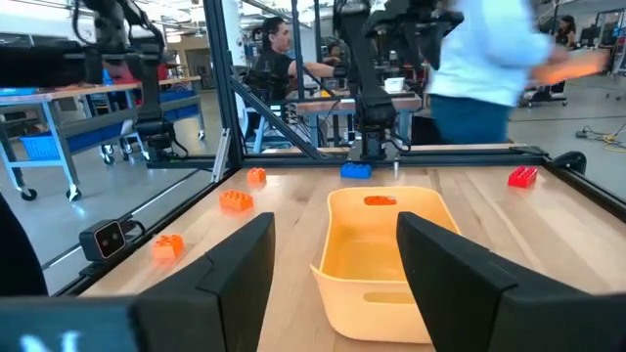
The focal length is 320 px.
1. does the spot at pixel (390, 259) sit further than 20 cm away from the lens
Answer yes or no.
Yes
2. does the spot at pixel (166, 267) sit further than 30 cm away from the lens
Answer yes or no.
Yes
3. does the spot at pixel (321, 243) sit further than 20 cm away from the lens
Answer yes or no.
Yes
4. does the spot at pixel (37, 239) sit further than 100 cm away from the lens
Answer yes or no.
Yes
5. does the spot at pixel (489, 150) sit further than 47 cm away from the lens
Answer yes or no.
Yes
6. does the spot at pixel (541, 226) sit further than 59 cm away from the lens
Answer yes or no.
No
